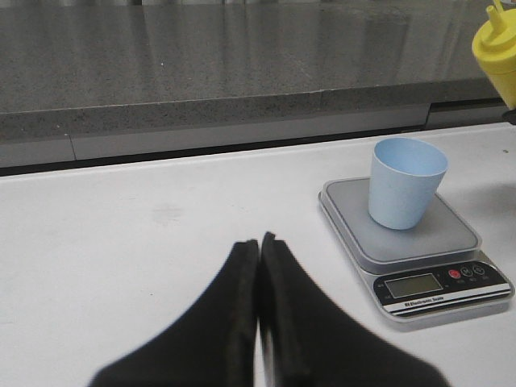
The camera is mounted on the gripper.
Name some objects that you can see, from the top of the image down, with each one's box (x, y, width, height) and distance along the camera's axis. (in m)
light blue cup: [368, 138, 80, 92], 0.386 m
digital kitchen scale: [319, 178, 195, 144], 0.419 m

